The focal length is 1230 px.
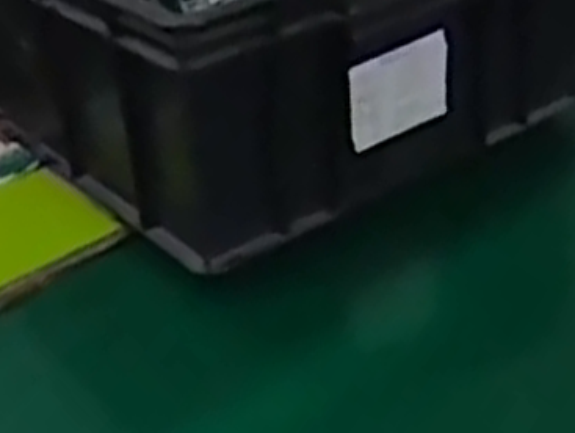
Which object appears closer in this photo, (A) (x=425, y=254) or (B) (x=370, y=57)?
(B) (x=370, y=57)

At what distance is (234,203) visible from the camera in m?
0.760

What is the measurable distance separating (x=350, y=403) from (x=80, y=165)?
1.204 ft

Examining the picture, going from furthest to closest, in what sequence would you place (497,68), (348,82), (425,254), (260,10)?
(425,254) → (497,68) → (348,82) → (260,10)

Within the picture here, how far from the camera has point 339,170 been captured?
32.16 inches

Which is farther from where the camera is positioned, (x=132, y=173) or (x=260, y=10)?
(x=132, y=173)

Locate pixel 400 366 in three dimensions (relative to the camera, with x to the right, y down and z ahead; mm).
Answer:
(93, 124, 1040)

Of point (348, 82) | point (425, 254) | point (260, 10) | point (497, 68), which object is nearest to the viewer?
point (260, 10)

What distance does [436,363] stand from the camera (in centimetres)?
103.4

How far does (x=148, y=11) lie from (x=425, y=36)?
0.196 metres

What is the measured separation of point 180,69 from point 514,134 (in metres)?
0.309

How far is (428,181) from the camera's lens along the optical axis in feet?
2.875

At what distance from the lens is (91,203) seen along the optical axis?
2.784ft

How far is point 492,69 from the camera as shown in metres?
0.845

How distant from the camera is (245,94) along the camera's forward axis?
720mm

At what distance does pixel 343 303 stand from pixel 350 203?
14.1 cm

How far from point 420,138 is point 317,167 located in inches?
3.18

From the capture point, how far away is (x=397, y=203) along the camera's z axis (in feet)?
2.866

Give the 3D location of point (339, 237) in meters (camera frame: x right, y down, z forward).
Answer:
(0.036, 0.015, 0.874)

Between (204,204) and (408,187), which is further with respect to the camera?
(408,187)

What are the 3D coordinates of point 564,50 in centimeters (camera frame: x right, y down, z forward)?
(19.9, -11.9, 90.2)

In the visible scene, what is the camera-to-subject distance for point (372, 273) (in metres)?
0.930

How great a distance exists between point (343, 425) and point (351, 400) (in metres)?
0.038
